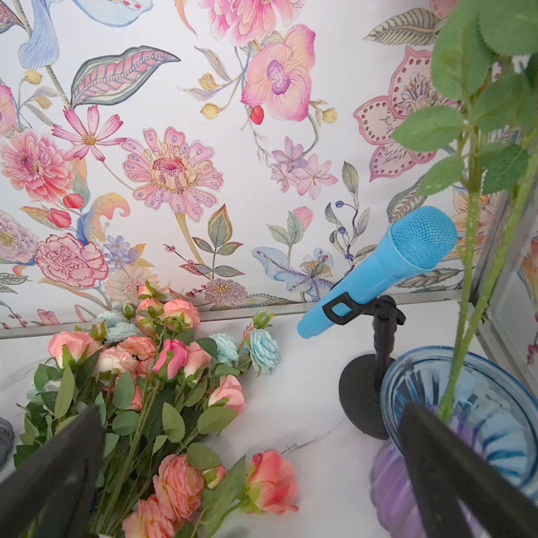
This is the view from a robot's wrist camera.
If the camera image were accidentally flipped horizontally once, which side of the gripper would the mic at (x=419, y=240) be on, left or right? left
Is the mic at (x=419, y=240) less or more of a hazard to an arm working on the right side of the view than to one on the left? more
